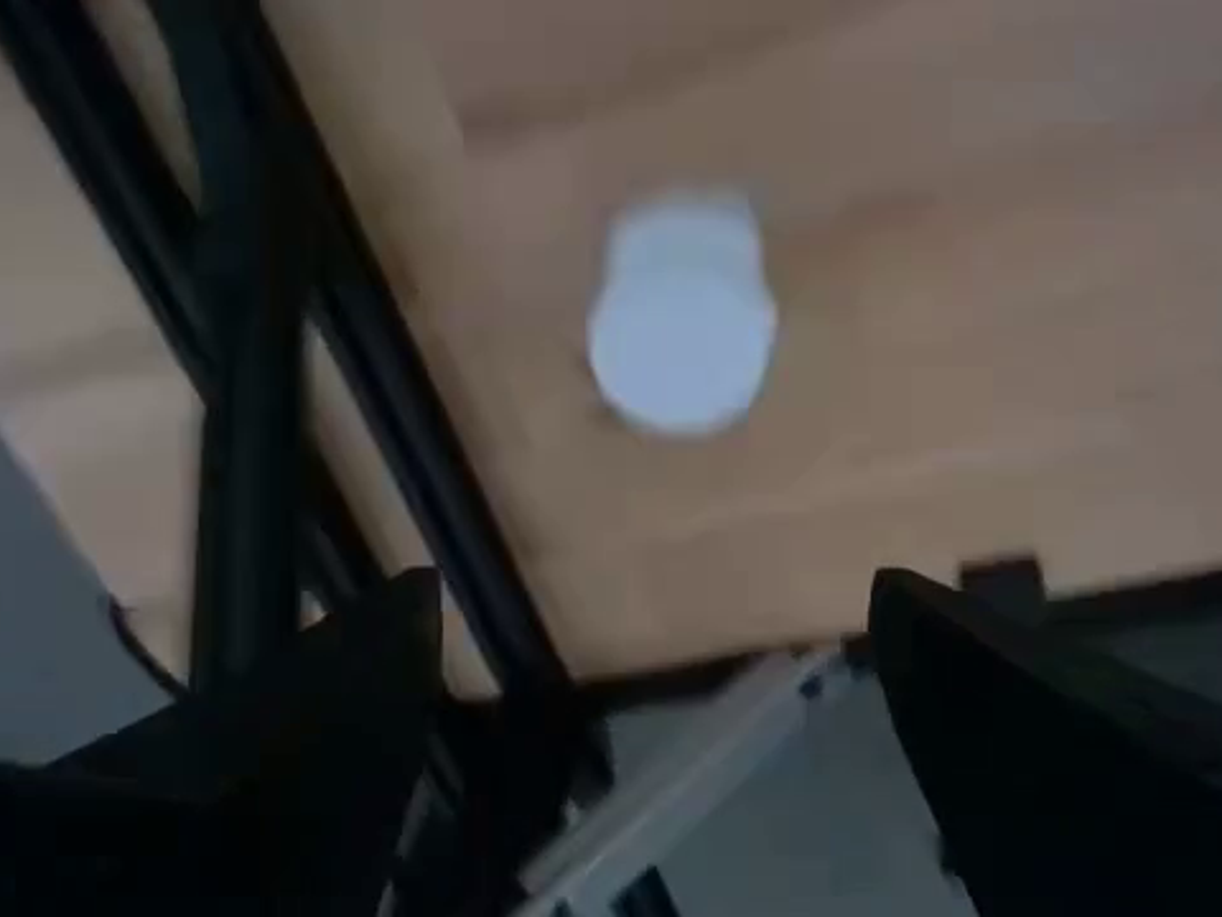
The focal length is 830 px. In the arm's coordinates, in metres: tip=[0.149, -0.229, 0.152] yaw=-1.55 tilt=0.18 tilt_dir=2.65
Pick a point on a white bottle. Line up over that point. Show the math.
White bottle: pixel (683, 317)
Going straight down, the gripper lands at: (670, 370)
Gap right in the image: about 0.002 m
Gap up in the image: about 0.011 m
Image right, in the arm's axes = (cos(yaw), sin(yaw)) = (cos(-1.55), sin(-1.55)) = (0.021, -1.000)
Image up, in the arm's axes = (-sin(yaw), cos(yaw)) = (1.000, 0.021)
Move = gap right * image right + gap up * image up = 0.002 * (0.021, -1.000) + 0.011 * (1.000, 0.021) = (0.011, -0.002) m
Target = tip + move = (0.149, -0.229) + (0.011, -0.002) = (0.160, -0.231) m
Distance to move = sqrt(0.011^2 + (-0.002)^2) = 0.011 m
Already lined up (within 0.02 m)? 0.011 < 0.02, so yes
